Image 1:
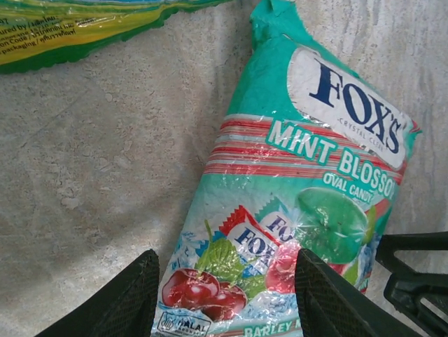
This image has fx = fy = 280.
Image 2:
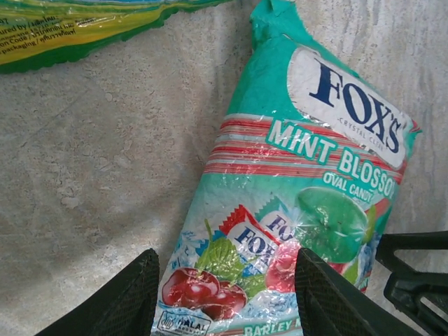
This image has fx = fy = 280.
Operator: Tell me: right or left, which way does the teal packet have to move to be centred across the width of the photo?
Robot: Left.
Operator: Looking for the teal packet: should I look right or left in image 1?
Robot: Right.
